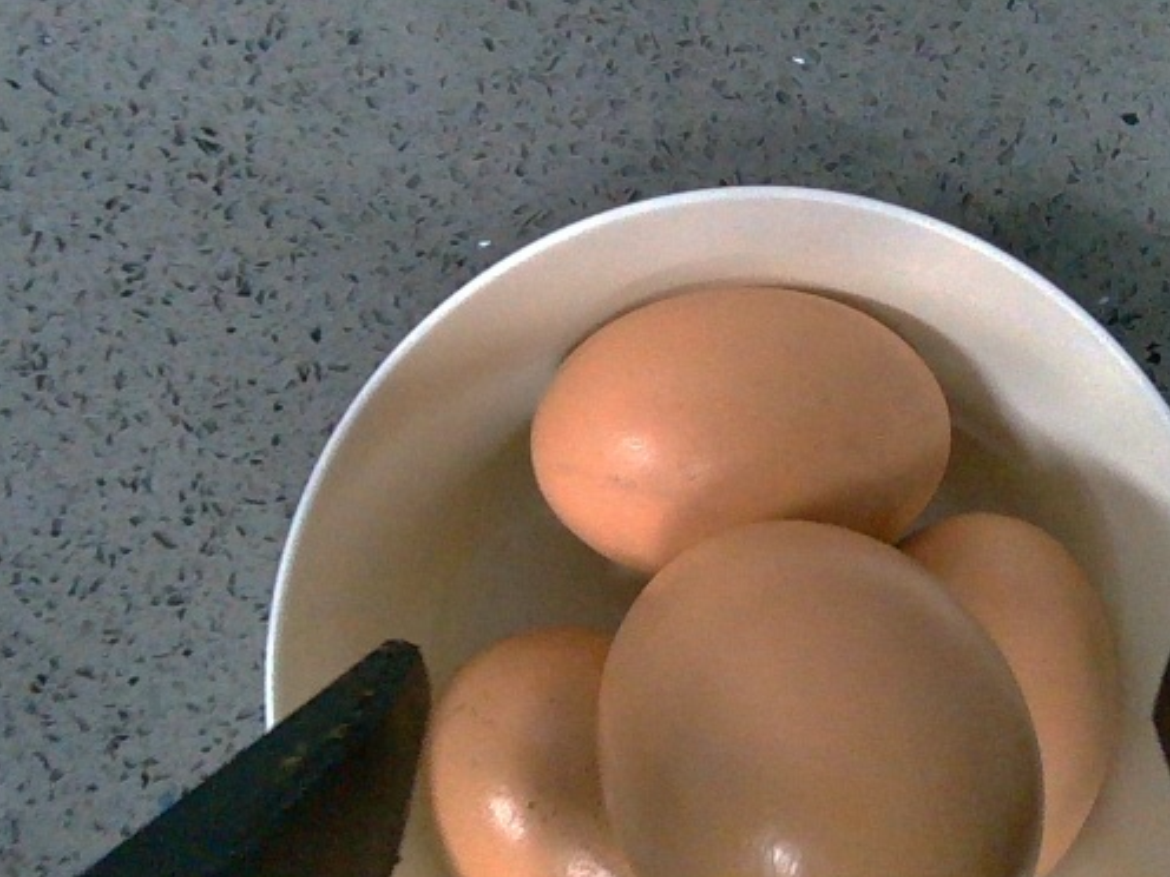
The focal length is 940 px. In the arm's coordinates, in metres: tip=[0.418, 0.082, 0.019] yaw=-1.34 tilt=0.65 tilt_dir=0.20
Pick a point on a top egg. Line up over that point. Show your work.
Top egg: at (824, 762)
Going straight down, the gripper lands at: (773, 672)
Offset right in the image ≈ 0.002 m
Offset up in the image ≈ -0.006 m
Image right, in the arm's axes = (cos(yaw), sin(yaw)) = (cos(-1.34), sin(-1.34)) = (0.229, -0.973)
Image up, in the arm's axes = (-sin(yaw), cos(yaw)) = (0.973, 0.229)
Move = offset right · image right + offset up · image up = 0.002 · (0.229, -0.973) + (-0.006) · (0.973, 0.229) = (-0.005, -0.003) m
New position = tip + move = (0.418, 0.082) + (-0.005, -0.003) = (0.413, 0.079) m
Length of the move = √((-0.005)² + (-0.003)²) = 0.006 m
Lined up to begin with (within 0.02 m)? 0.006 < 0.02, so yes
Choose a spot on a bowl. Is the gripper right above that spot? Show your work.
Bowl: at (418, 401)
Going straight down, the gripper lands at: (773, 672)
Offset right in the image ≈ -0.043 m
Offset up in the image ≈ 0.031 m
Image right, in the arm's axes = (cos(yaw), sin(yaw)) = (cos(-1.34), sin(-1.34)) = (0.229, -0.973)
Image up, in the arm's axes = (-sin(yaw), cos(yaw)) = (0.973, 0.229)
Move = offset right · image right + offset up · image up = -0.043 · (0.229, -0.973) + 0.031 · (0.973, 0.229) = (0.020, 0.049) m
New position = tip + move = (0.418, 0.082) + (0.020, 0.049) = (0.438, 0.131) m
Length of the move = √(0.020² + 0.049²) = 0.053 m
Lined up (within 0.02 m)? 0.053 ≥ 0.02, so no
